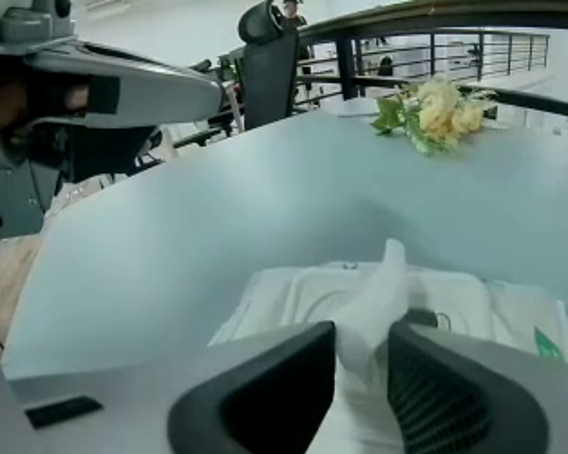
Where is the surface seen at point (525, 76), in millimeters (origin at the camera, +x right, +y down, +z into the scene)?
(4329, -2796, 3262)

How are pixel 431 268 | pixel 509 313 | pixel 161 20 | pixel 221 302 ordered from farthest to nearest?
1. pixel 161 20
2. pixel 221 302
3. pixel 431 268
4. pixel 509 313

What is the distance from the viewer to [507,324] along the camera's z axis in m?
0.091

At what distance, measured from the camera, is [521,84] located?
3262 millimetres

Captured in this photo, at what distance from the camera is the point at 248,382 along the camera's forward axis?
0.072m

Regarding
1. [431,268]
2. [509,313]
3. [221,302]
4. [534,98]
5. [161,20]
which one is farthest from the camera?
[161,20]

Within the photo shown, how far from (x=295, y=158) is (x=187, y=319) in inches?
11.38

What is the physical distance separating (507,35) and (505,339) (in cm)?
566.7

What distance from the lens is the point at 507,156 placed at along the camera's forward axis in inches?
10.81

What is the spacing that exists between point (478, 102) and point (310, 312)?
449 millimetres

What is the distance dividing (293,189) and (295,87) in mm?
767

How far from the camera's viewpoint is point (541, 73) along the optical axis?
3332 millimetres

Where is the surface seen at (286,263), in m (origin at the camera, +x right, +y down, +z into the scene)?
(0.002, 0.030, 0.235)

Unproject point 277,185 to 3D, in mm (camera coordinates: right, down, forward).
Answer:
(-9, -54, 359)

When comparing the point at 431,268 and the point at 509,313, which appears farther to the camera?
the point at 431,268

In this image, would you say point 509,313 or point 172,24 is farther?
point 172,24

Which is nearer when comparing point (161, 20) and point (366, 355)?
point (366, 355)

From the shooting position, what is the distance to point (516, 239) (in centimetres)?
17.3

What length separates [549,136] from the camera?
0.940ft

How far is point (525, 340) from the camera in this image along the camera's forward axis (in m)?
0.086

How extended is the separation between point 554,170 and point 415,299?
0.302 meters

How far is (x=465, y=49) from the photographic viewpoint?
3.030 meters

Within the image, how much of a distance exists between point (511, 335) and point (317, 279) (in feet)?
0.316
